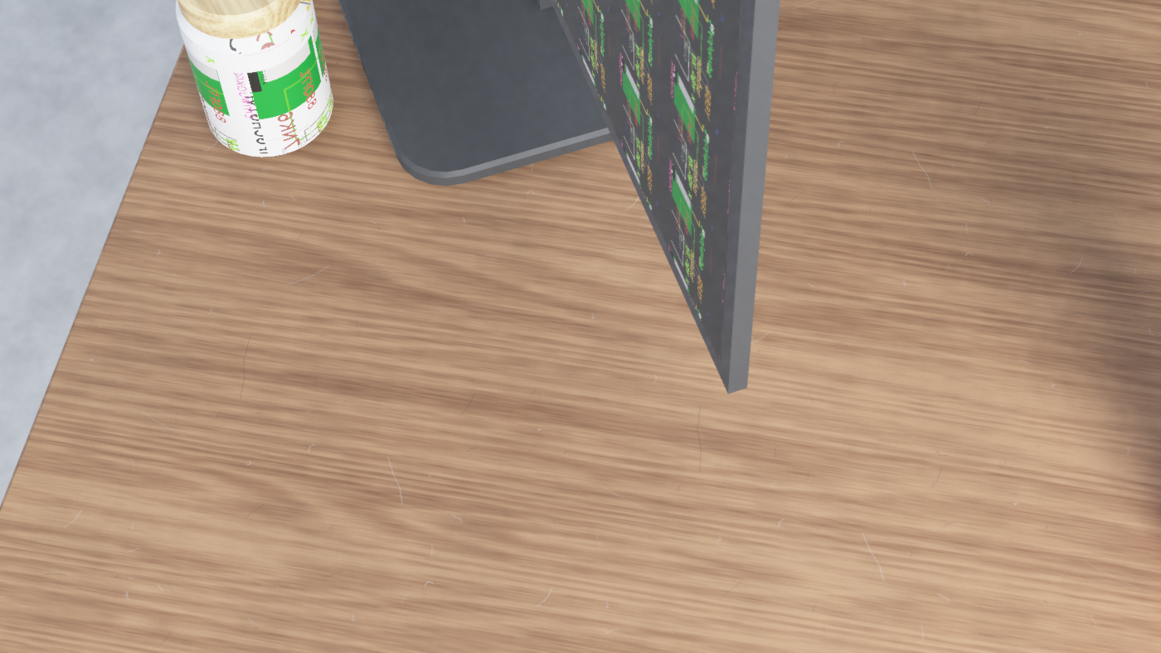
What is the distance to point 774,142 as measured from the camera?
92.3 cm

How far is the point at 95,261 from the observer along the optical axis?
1.995 metres

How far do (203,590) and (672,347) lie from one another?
22.7 centimetres

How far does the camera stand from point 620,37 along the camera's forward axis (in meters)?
0.758

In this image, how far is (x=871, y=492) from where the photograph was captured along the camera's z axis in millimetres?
821

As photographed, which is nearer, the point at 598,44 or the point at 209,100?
the point at 598,44

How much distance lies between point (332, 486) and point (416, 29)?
248 mm

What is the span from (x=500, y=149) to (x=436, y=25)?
0.276ft

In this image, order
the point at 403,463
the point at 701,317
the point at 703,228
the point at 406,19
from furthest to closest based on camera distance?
the point at 406,19 > the point at 403,463 > the point at 701,317 > the point at 703,228

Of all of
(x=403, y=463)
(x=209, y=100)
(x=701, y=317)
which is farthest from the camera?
(x=209, y=100)

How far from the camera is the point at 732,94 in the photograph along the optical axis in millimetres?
626

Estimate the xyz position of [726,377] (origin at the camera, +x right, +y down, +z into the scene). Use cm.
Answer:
(5.6, 2.0, 75.6)

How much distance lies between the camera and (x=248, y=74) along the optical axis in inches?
34.23

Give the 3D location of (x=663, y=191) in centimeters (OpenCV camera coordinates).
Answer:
(3.2, -5.3, 76.4)

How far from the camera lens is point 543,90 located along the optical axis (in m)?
0.931

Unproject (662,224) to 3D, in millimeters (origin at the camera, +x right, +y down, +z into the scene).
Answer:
(33, -41, 785)

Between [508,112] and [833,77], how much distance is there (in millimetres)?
158

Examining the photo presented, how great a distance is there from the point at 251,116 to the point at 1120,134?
405mm

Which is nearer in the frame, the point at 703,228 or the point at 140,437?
the point at 703,228

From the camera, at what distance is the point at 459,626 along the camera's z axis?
793 millimetres

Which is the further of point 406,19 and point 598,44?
point 406,19

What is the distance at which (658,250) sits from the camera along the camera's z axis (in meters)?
0.891

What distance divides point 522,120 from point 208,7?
0.158 m
